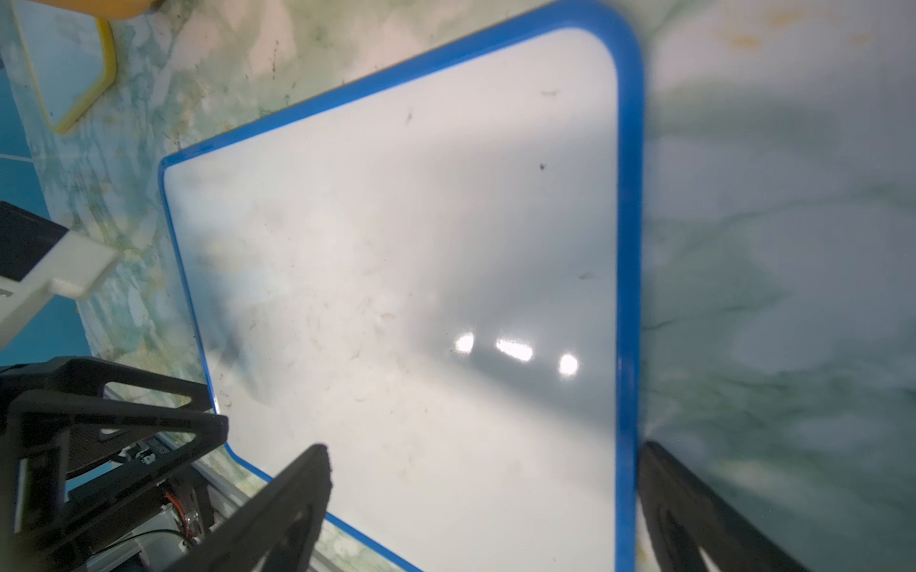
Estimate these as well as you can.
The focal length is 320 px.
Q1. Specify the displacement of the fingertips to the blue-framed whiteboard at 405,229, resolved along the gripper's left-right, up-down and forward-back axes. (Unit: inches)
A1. 1.0 inches left; 2.0 inches up; 2.1 inches forward

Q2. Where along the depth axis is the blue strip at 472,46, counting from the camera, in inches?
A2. 3.8 inches

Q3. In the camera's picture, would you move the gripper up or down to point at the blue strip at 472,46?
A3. Up

